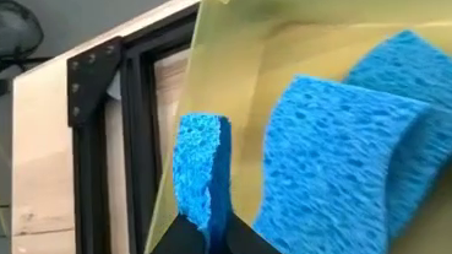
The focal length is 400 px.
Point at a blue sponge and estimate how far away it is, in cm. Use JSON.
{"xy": [339, 124], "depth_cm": 18.9}
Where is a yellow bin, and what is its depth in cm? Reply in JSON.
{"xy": [301, 6], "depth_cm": 23.3}
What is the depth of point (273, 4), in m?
0.232
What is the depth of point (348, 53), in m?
0.228
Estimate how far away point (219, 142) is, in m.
0.097
